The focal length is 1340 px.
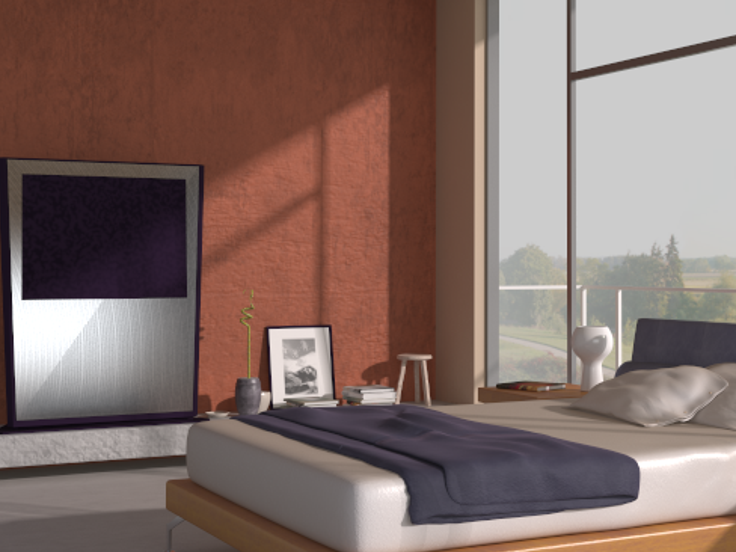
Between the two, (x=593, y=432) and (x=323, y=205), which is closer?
(x=593, y=432)

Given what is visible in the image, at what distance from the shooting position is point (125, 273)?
27.0 ft

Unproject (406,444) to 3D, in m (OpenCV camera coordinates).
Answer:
(0.14, 0.59, 4.77)

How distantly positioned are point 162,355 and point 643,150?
18449mm

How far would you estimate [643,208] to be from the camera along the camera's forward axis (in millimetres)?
25329

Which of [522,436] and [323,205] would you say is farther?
[323,205]

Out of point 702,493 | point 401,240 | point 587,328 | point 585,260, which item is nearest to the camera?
point 702,493

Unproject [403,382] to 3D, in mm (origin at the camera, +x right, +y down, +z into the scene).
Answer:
(254, 744, 9467)

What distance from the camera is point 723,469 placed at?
15.8ft

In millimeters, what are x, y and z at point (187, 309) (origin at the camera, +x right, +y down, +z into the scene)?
(-1091, 203, 8372)

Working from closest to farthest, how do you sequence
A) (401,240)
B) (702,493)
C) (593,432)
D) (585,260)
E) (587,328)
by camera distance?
(702,493)
(593,432)
(587,328)
(401,240)
(585,260)

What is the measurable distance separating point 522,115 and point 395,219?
1698cm

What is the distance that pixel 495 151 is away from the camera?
29.7ft

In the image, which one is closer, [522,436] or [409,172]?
[522,436]

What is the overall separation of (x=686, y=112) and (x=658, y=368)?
1972 cm

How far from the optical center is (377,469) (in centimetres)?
443

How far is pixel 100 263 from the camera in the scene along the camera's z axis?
8177 mm

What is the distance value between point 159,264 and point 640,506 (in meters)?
4.36

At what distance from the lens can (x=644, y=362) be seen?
6445mm

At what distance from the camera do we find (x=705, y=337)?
625 cm

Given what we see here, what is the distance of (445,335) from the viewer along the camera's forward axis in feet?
30.9

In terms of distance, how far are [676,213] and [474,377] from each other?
55.9 feet

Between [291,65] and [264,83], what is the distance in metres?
0.23
